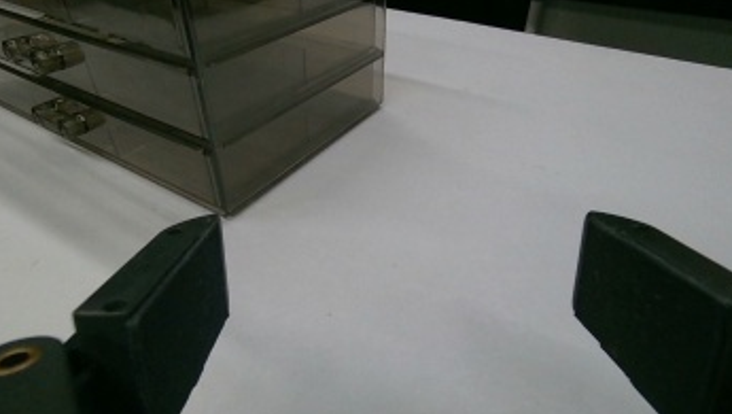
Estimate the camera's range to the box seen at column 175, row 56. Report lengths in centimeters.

approx. 16.5 centimetres

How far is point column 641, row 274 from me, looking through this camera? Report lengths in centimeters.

approx. 7.7 centimetres

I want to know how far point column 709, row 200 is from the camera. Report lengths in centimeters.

approx. 22.0 centimetres

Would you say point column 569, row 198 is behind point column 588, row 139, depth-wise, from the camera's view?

no

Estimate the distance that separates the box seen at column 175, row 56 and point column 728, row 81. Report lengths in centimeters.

approx. 37.4 centimetres

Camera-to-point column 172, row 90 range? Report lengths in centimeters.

approx. 17.7 centimetres

